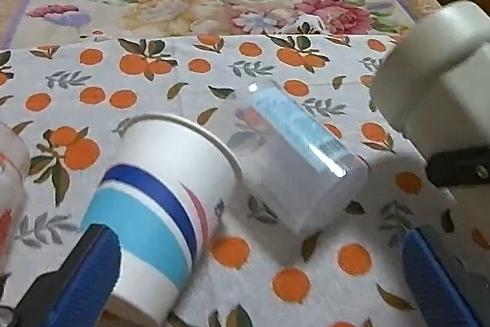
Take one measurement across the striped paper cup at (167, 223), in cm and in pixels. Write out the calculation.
Real size ≈ 5.5 cm
Edge pixels: (96, 190), (207, 243)
Size in the image = √((207 − 96)² + (243 − 190)²) = 123 px
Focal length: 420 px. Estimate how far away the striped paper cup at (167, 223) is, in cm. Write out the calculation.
Distance from the camera = focal length × real size / size in the image = 420 × 5.5 / 123 = 18.8 cm
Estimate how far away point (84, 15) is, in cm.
86.9
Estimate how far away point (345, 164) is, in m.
0.220
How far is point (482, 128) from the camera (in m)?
0.185
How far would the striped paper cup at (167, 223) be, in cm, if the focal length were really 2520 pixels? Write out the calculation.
Distance from the camera = focal length × real size / size in the image = 2520 × 5.5 / 123 = 112.7 cm
